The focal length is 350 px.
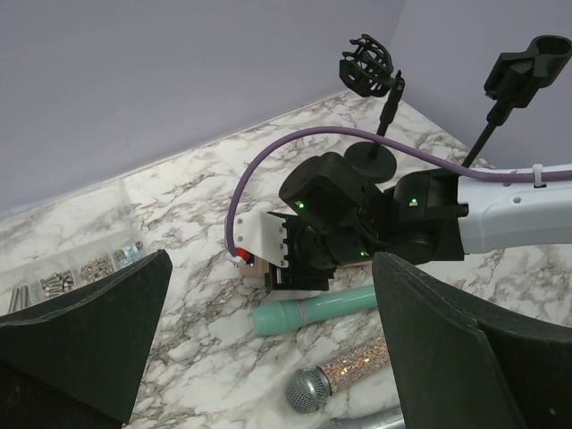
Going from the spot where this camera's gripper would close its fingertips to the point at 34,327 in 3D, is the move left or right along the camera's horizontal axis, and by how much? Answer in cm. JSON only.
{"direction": "left", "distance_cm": 4.6}

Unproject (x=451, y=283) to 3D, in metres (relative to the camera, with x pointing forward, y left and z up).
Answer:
(0.569, -0.267, -0.106)

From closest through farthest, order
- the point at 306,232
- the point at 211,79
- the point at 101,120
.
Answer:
the point at 306,232
the point at 101,120
the point at 211,79

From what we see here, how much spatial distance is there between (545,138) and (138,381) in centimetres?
82.9

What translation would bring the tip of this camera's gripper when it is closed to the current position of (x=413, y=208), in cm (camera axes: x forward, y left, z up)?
(15.9, -11.7, 2.8)

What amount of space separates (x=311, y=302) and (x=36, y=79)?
471 millimetres

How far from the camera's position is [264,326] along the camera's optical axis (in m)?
0.459

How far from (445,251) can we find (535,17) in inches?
22.85

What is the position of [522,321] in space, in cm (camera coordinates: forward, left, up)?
(7.8, -5.3, -2.3)

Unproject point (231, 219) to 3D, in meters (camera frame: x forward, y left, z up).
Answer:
(0.381, 0.061, -0.001)

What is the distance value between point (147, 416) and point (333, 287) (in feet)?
0.988

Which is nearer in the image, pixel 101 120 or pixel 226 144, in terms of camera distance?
pixel 101 120

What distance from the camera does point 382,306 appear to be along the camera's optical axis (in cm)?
13.6

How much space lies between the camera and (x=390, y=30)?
83.4 centimetres

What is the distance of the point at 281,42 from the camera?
65.9 cm

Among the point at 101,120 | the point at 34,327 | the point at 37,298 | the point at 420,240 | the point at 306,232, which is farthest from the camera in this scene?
the point at 101,120

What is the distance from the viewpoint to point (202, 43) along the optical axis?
0.562 meters

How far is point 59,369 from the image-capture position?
7.6cm

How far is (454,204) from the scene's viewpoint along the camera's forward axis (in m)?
0.299

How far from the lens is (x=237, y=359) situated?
18.25 inches

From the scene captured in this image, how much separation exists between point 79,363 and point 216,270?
46.2cm

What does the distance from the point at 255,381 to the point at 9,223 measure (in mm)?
459

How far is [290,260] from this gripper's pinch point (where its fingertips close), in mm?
266

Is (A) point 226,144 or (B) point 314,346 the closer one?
(B) point 314,346

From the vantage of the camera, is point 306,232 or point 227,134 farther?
point 227,134

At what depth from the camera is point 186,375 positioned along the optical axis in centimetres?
44.5

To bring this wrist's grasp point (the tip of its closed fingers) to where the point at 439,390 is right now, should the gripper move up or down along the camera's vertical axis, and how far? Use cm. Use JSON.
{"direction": "down", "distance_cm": 2.5}
